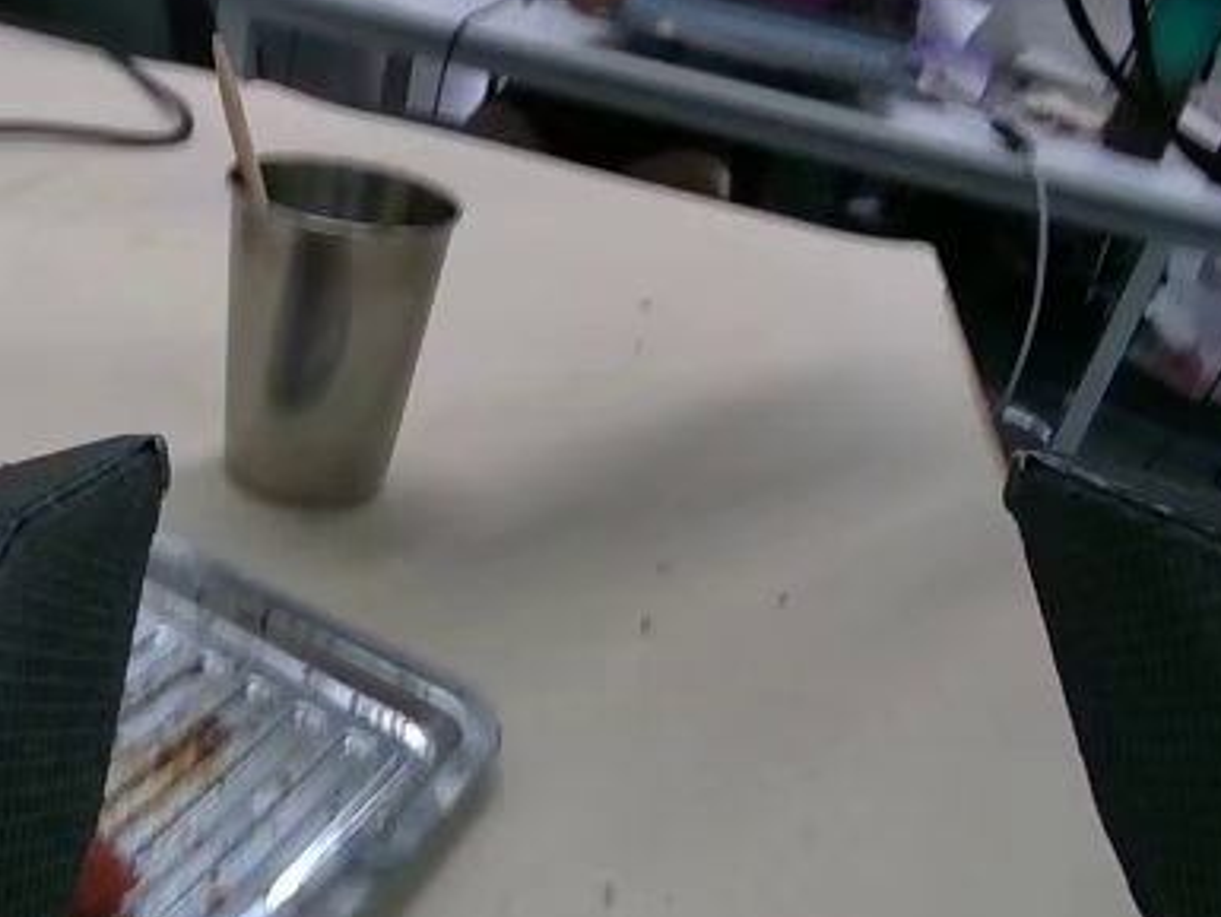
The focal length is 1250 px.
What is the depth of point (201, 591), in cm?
29.1
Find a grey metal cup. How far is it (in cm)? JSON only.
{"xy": [337, 261], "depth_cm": 32.3}
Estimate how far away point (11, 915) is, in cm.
7.2
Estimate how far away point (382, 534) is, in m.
0.345
